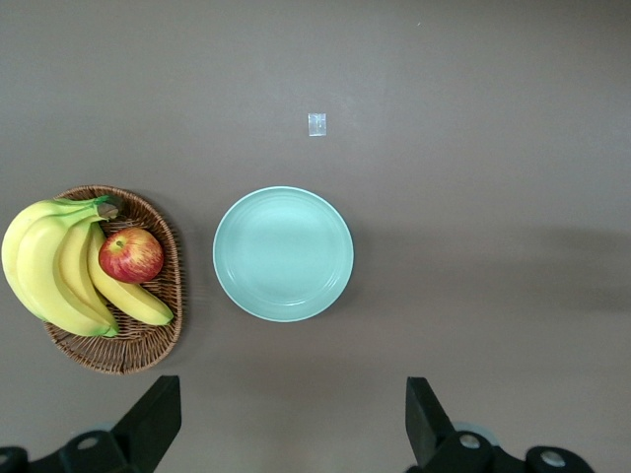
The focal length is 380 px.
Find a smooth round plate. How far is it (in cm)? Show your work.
Pixel: (283, 243)
Edge pixels: (213, 253), (353, 253)
Apparent size = 353 - 213 = 140 px
Actual size ~ 19.8 cm
Depth = focal length * actual size / apparent size = 380 * 19.8 / 140 = 53.7 cm
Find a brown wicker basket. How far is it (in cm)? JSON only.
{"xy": [141, 345], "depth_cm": 57.8}
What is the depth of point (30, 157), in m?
0.539
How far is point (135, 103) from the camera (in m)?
0.521
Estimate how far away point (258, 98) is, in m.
0.519
